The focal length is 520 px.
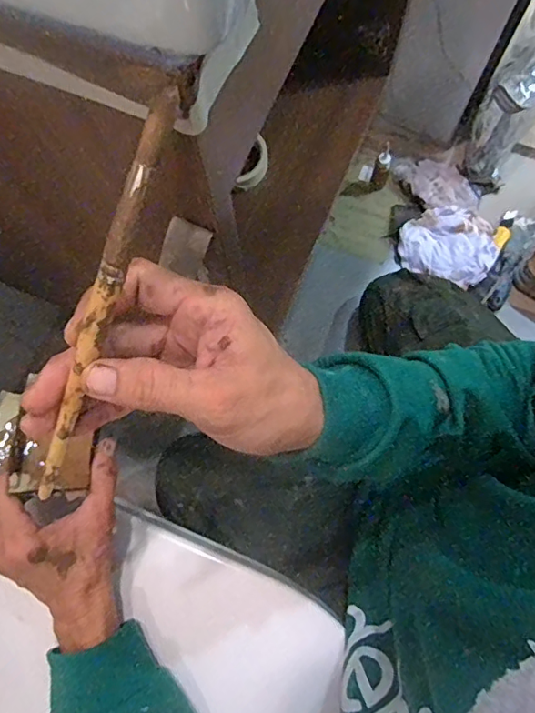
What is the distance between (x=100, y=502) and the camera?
1.318 feet

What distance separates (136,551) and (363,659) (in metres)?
0.21

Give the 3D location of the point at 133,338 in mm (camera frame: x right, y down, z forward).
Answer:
(-65, -9, 255)

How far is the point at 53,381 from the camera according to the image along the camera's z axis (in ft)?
0.80

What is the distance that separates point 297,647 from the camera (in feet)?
1.44

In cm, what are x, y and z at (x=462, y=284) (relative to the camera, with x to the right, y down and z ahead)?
(36.0, -13.3, 96.6)

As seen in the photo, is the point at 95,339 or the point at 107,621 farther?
the point at 107,621

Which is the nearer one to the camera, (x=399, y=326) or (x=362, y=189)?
(x=399, y=326)

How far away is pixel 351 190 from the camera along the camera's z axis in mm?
1063

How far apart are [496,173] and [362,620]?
0.92 meters

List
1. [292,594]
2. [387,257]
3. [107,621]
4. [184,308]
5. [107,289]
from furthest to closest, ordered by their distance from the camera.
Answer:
[387,257] → [292,594] → [107,621] → [184,308] → [107,289]

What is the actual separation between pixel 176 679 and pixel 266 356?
32.5cm

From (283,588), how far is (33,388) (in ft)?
1.00

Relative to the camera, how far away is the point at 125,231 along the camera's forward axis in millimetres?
205

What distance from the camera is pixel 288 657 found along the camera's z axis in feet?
1.43

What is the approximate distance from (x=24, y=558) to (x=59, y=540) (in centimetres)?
2.6

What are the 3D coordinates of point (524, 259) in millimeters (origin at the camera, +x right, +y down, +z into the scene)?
(483, -182, 984)

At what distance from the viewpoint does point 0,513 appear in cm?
38.3

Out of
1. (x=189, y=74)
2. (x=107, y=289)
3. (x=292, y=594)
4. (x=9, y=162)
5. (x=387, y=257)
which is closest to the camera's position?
(x=189, y=74)

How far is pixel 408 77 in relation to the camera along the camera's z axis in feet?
3.12

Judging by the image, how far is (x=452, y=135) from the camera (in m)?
1.04

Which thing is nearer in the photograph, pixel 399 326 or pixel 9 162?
pixel 9 162
